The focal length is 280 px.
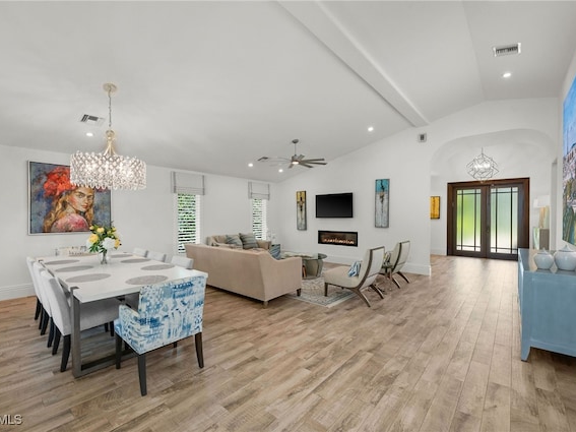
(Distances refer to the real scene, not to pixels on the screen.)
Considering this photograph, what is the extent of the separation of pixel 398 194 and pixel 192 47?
5562 millimetres

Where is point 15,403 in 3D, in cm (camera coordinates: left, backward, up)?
(210, -207, -144)

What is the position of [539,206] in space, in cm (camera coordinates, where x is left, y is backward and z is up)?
(-654, -754, 24)

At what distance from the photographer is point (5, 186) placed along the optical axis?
14.7 ft

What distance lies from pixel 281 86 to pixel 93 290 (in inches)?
141

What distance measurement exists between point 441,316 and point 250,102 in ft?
14.1

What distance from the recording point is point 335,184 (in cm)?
820

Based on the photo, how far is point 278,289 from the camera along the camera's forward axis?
4513 millimetres

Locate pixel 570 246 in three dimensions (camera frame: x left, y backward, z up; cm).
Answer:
(-343, -354, -37)

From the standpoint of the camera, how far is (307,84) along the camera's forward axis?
4.28 metres

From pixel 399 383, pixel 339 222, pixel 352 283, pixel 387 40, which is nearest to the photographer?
pixel 399 383

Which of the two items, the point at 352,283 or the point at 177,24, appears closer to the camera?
the point at 177,24

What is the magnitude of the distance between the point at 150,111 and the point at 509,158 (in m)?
9.36

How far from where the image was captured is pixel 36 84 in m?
3.23

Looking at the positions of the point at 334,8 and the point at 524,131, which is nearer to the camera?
the point at 334,8

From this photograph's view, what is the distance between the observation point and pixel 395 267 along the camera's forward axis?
550 cm

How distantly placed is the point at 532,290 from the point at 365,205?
16.3 feet

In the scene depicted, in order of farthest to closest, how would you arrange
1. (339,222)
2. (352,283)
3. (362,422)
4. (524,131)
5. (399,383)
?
(339,222) > (524,131) > (352,283) > (399,383) > (362,422)

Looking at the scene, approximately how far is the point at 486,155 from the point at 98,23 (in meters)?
9.39

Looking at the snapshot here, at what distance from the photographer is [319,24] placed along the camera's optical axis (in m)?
2.95

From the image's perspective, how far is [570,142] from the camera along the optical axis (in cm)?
326

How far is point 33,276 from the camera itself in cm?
326

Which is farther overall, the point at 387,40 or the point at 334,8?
the point at 387,40
